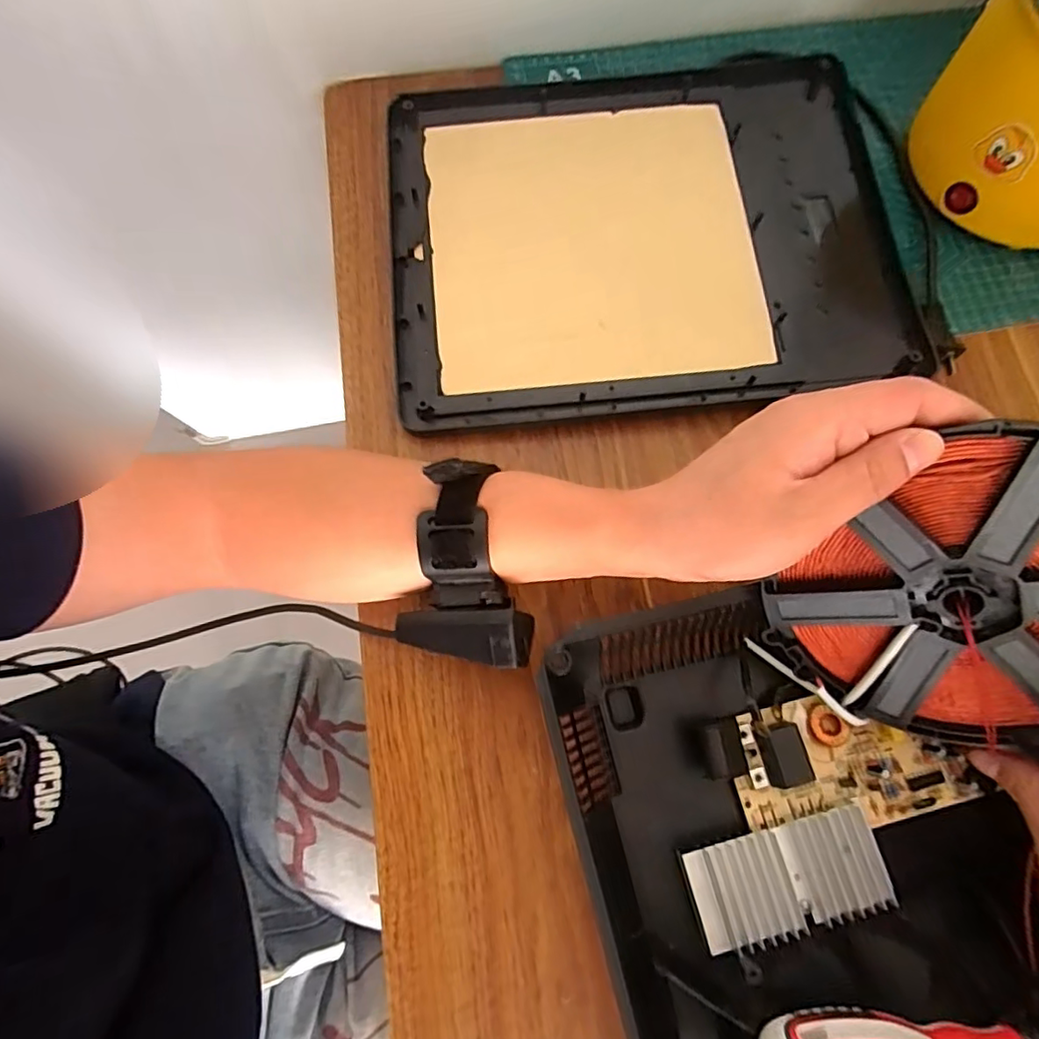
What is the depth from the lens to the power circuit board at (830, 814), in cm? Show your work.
Edge pixels: (710, 952), (963, 759)
Physical size parallel to the image plane ≈ 16.8 cm
Size in pixels = sqrt((963 - 710)^2 + (952 - 759)^2) = 318 px
Focal length ≈ 580 px
Depth = focal length * physical size / size in pixels = 580 * 16.8 / 318 = 30.6 cm
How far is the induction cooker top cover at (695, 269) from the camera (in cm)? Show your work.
Edge pixels: (391, 272), (889, 221)
Physical size parallel to the image plane ≈ 35.8 cm
Size in pixels = sqrt((889 - 391)^2 + (272 - 221)^2) = 501 px
Depth = focal length * physical size / size in pixels = 580 * 35.8 / 501 = 41.4 cm
